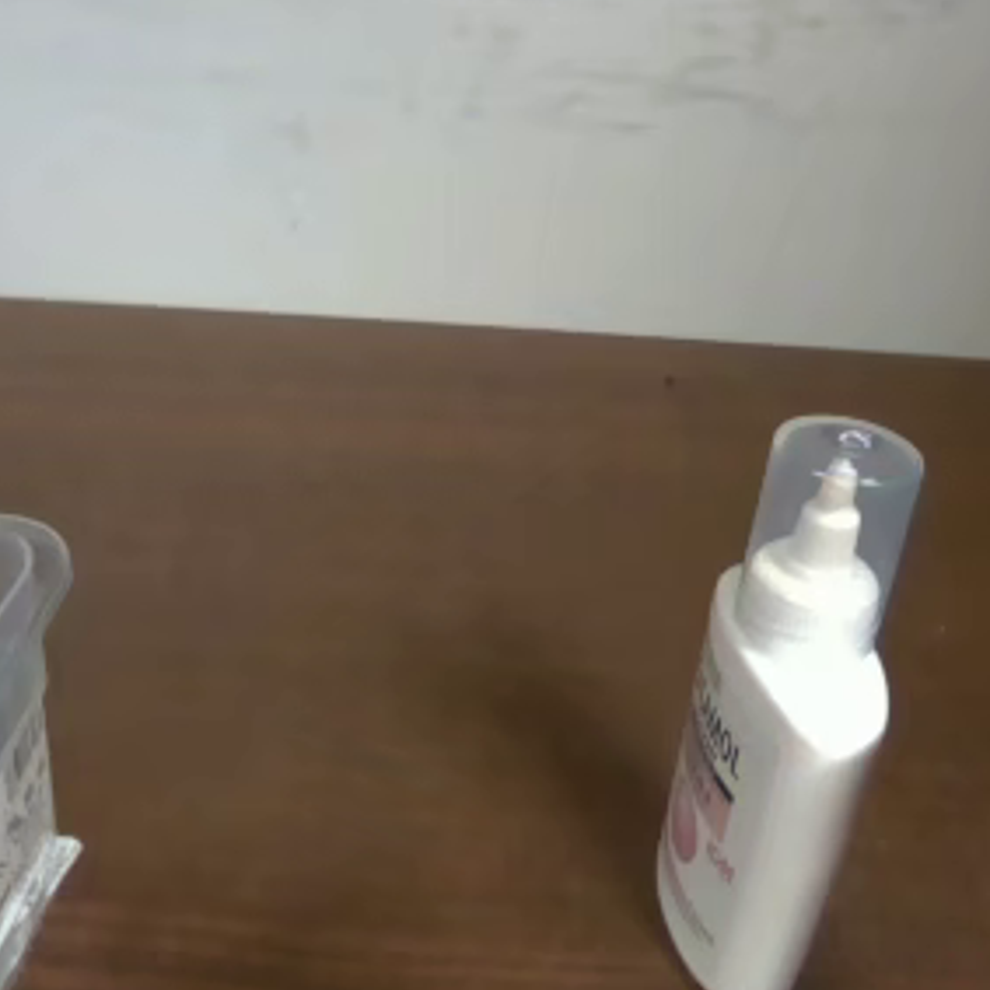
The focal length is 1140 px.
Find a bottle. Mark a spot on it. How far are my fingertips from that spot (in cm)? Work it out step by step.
Where the fingertips would meet: pixel (480, 874), depth: about 9.5 cm
Bottle: pixel (792, 690), depth: about 22.8 cm
Forward = object depth - fingertip depth = 22.8 - 9.5 = 13.3 cm
Right of the fingertips: about 6.2 cm
Down from the fingertips: about 1.2 cm
Distance = sqrt(forward^2 + right^2 + down^2) = sqrt(13.3^2 + 6.2^2 + 1.2^2) = 14.7 cm
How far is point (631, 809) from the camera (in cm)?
32.7
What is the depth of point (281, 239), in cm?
60.9
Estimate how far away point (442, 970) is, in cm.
27.6
